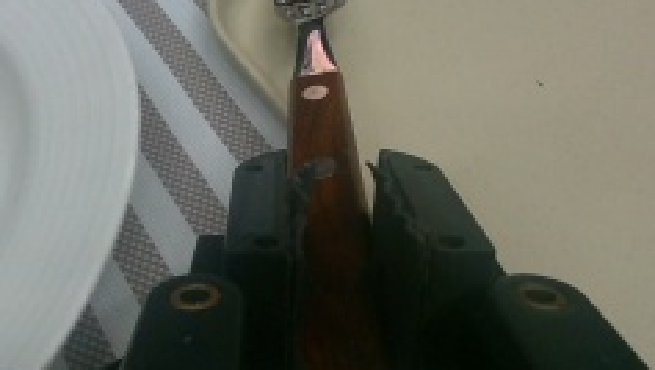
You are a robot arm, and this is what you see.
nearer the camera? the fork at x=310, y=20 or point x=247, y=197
Of the fork at x=310, y=20 and point x=247, y=197, nearest the camera position is point x=247, y=197.
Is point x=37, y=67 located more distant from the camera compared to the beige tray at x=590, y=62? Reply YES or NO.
NO.
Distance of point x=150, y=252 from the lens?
The camera is separated from point x=150, y=252 by 16.4 centimeters.
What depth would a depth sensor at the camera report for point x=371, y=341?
The estimated depth of point x=371, y=341 from the camera is 8.9 centimeters.
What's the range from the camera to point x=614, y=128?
Relative to the camera, point x=614, y=128 sits at a depth of 19.1 centimeters.
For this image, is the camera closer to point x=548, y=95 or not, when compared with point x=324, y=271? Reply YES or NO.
NO.
